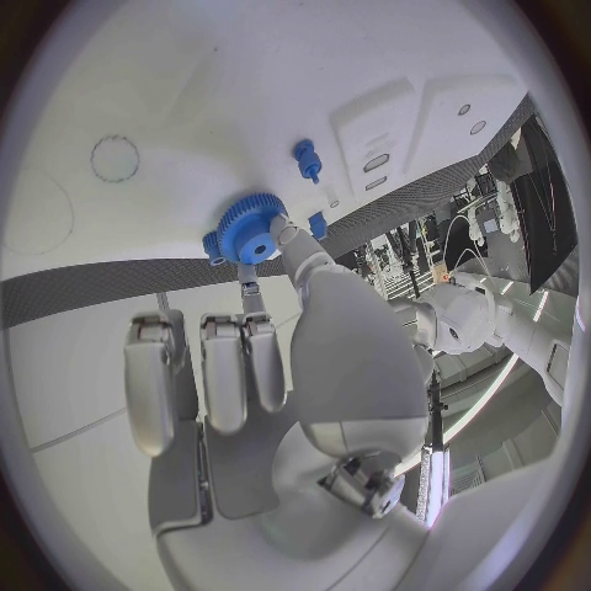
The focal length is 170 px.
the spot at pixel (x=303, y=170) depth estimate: 91 mm
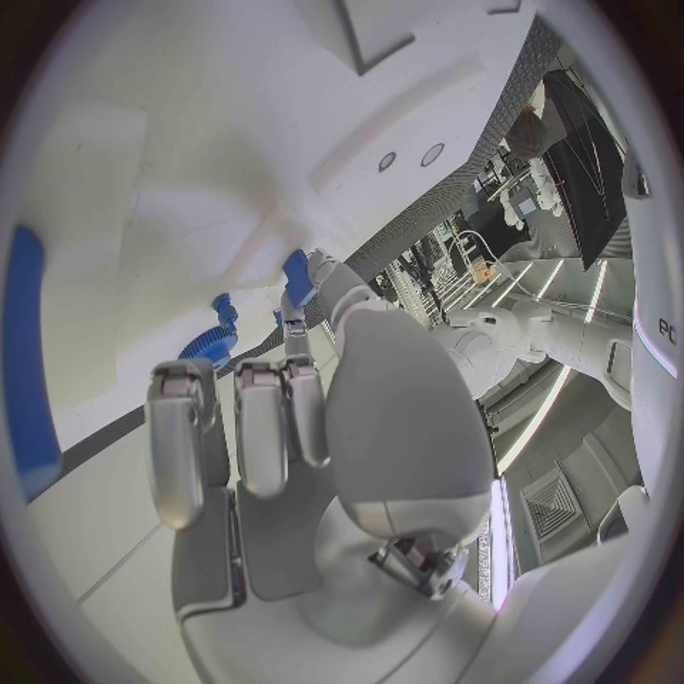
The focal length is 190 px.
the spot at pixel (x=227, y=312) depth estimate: 124 mm
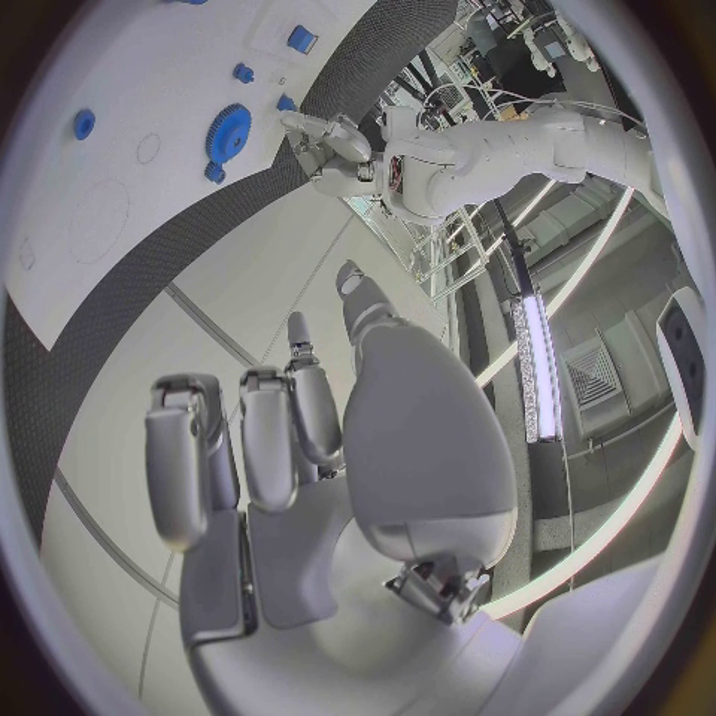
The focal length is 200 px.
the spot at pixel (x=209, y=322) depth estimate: 822 mm
